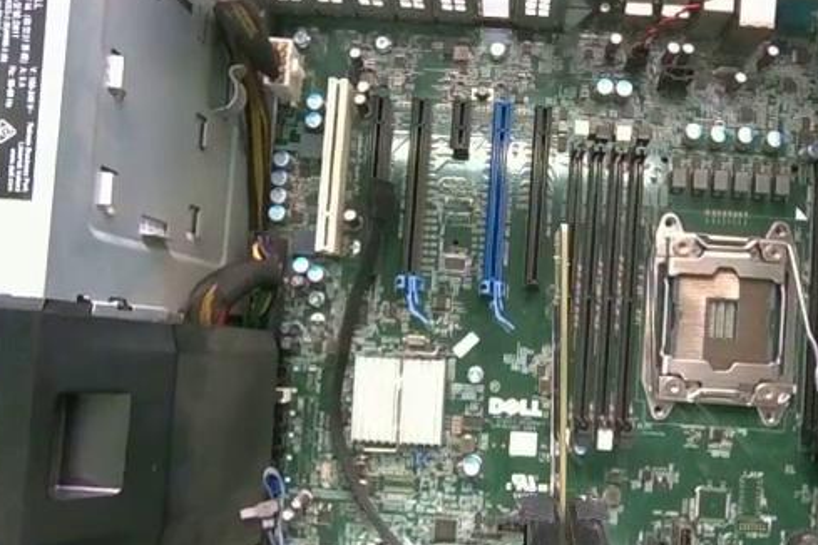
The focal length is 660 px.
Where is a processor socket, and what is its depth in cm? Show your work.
Pixel: (721, 303)
Edge pixels: (717, 403), (727, 237)
Size in the image = √((727 - 717)² + (403 - 237)²) = 166 px
Real size ≈ 8.4 cm
Depth = focal length × real size / size in the image = 660 × 8.4 / 166 = 33.4 cm
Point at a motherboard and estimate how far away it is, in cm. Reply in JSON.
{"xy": [633, 298], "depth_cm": 33.0}
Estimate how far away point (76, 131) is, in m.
0.197
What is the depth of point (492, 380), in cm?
33.1
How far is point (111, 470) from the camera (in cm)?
20.1
